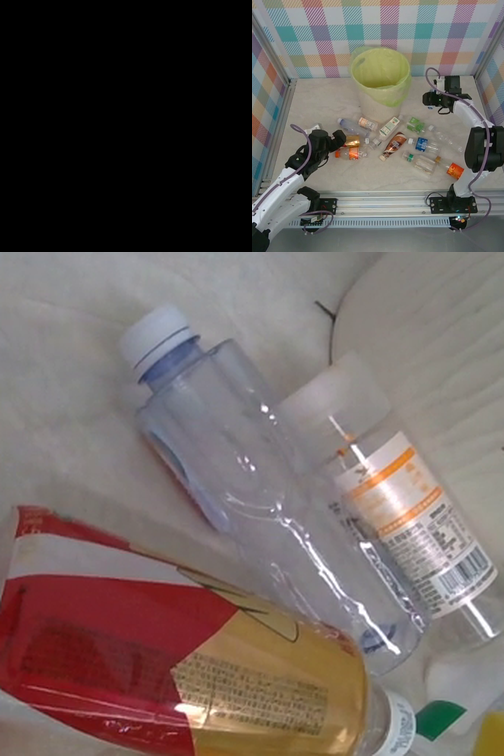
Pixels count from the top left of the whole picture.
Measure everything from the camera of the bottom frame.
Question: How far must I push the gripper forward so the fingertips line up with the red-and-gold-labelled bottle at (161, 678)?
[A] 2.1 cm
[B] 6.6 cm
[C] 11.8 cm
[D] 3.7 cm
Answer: [B]

